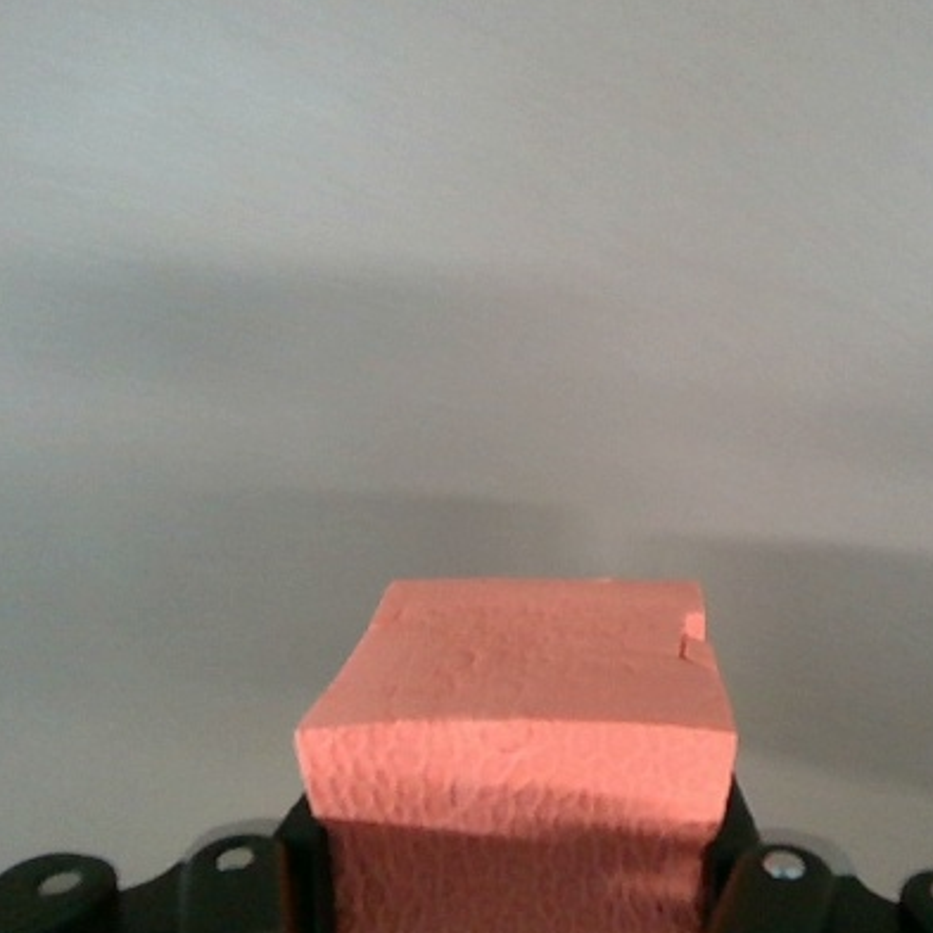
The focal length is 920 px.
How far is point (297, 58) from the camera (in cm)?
24.4
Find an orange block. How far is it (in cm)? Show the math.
Pixel: (518, 751)
Opposite edges: (312, 802), (725, 802)
Apparent size = 725 − 312 = 413 px
Actual size ≈ 5.7 cm
Depth = focal length × actual size ÷ apparent size = 920 × 5.7 ÷ 413 = 12.7 cm
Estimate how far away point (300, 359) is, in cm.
26.2
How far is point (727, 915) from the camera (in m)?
0.104
